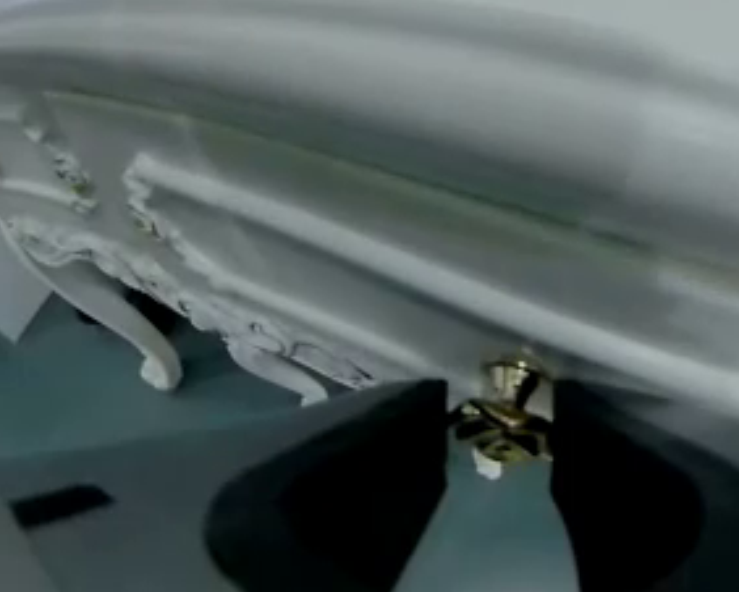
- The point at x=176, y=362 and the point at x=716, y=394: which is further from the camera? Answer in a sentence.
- The farther one is the point at x=176, y=362.
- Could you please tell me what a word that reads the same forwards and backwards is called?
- It is called a palindrome.
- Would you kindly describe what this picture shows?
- A dark two-fingered gripper is positioned around a shiny gold-coloured knob on a piece of white furniture with carved trim and curved legs.
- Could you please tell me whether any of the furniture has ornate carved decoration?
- Yes, it does.
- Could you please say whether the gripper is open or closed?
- The gripper is partly open, with its fingers on either side of the knob.
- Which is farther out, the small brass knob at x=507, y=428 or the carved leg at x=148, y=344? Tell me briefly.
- Farther: the carved leg
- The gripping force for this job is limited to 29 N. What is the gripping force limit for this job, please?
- The gripping force limit is 29 N.
